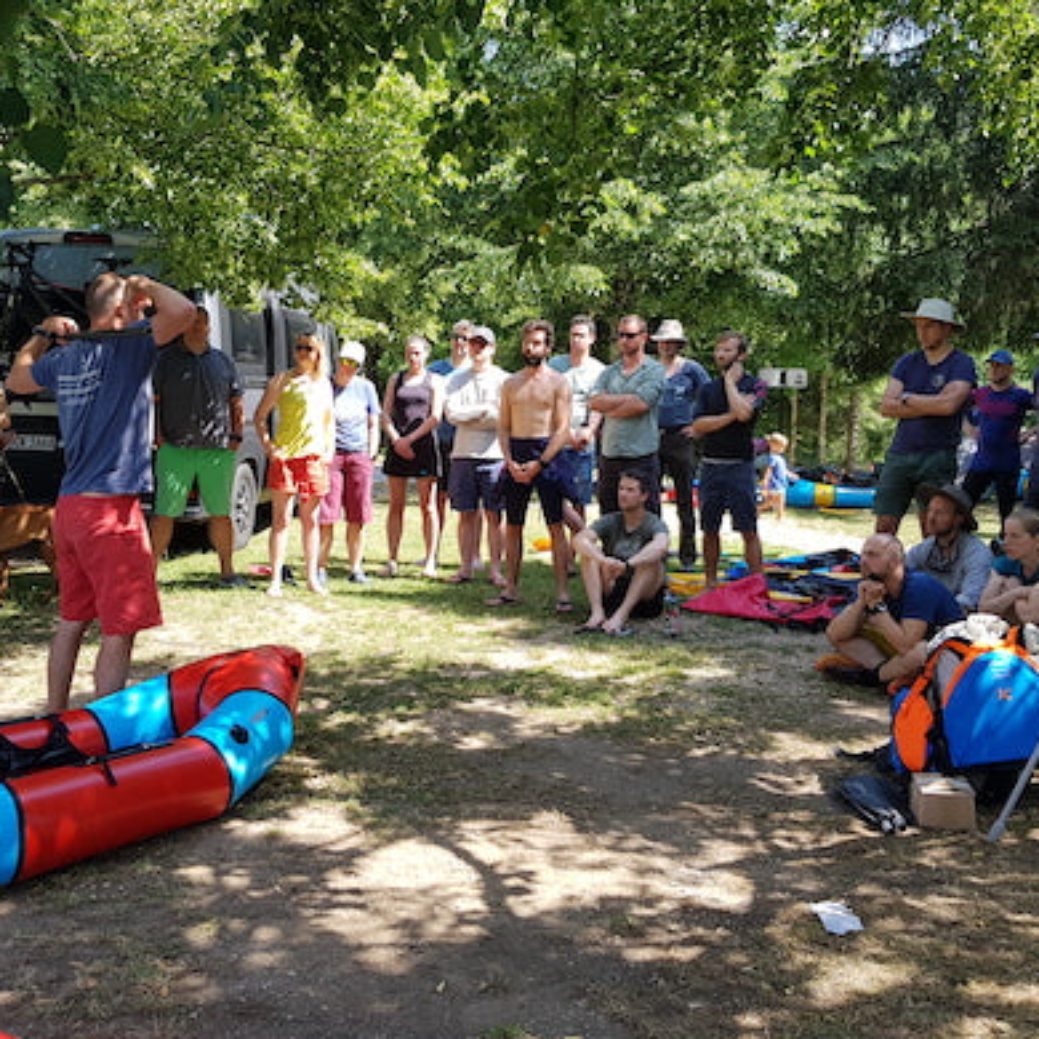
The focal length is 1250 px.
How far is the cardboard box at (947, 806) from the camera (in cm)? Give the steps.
Edge pixels: (909, 802), (976, 802)
Real span: about 24.2 cm
Span in pixels = 976 - 909 = 67 px
Depth = focal length * real span / span in pixels = 1250 * 24.2 / 67 = 451.5 cm
